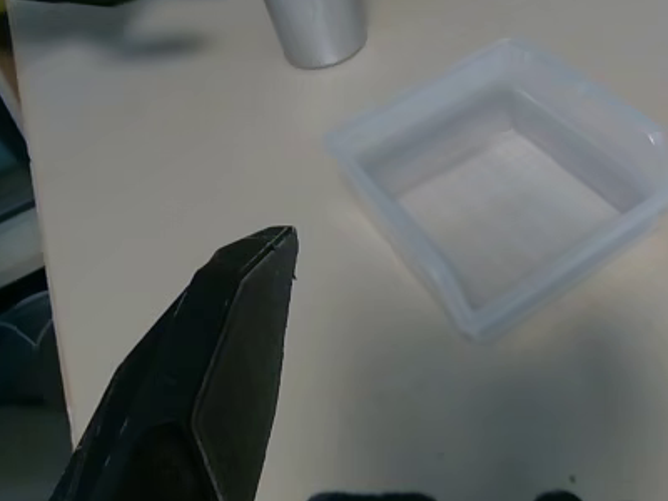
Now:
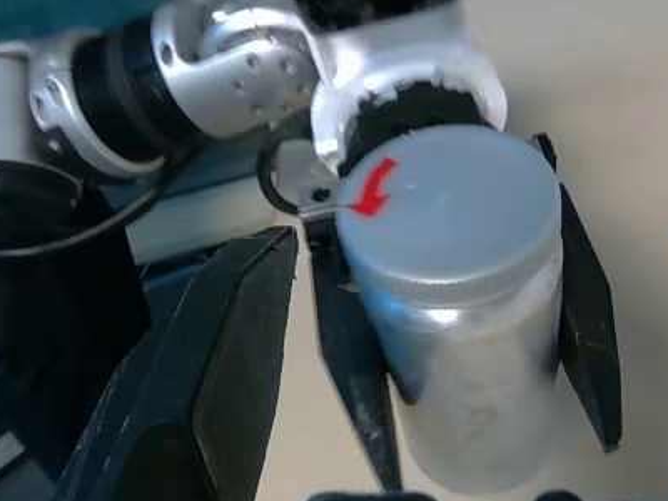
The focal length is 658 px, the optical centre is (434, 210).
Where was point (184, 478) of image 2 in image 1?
on the gripper
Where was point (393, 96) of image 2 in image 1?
out of view
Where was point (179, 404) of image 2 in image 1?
on the gripper
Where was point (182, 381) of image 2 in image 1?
on the gripper
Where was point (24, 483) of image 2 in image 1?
out of view
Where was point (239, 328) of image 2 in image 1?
on the gripper
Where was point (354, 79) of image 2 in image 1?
out of view
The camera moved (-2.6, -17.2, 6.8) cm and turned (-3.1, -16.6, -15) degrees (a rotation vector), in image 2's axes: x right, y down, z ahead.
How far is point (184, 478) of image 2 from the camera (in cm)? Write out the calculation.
Same point in image 1: it moves with the camera, so can't triangulate
Depth by eye: about 8.0 cm
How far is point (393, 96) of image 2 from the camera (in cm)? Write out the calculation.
Same point in image 1: out of view, so can't triangulate
Depth by eye: about 21.5 cm
